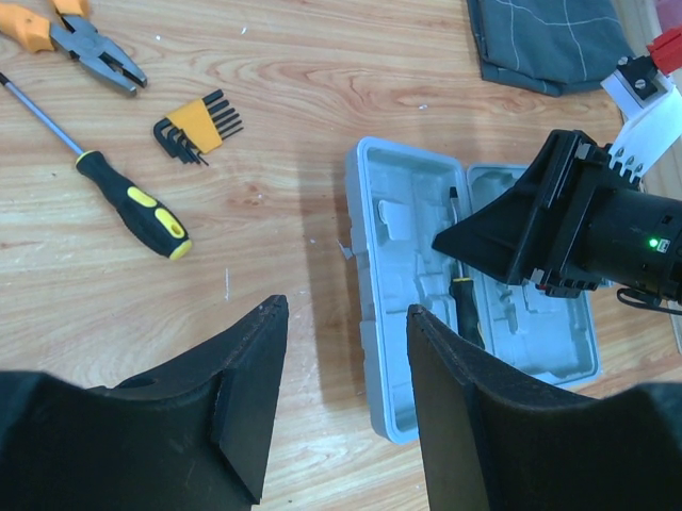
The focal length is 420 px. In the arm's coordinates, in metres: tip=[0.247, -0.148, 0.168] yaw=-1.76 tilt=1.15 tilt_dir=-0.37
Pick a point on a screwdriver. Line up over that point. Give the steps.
Screwdriver: at (465, 310)
Going straight down, the gripper lands at: (262, 333)
Offset right in the image ~ 0.150 m
Offset up in the image ~ 0.023 m
Image right, in the arm's axes = (cos(yaw), sin(yaw)) = (cos(-1.76), sin(-1.76)) = (-0.188, -0.982)
Image up, in the arm's axes = (-sin(yaw), cos(yaw)) = (0.982, -0.188)
Move = offset right * image right + offset up * image up = 0.150 * (-0.188, -0.982) + 0.023 * (0.982, -0.188) = (-0.006, -0.152) m
New position = tip + move = (0.247, -0.148) + (-0.006, -0.152) = (0.241, -0.300) m
Distance to move = sqrt((-0.006)**2 + (-0.152)**2) = 0.152 m
Lined up to begin with (within 0.02 m)? 0.152 >= 0.02, so no
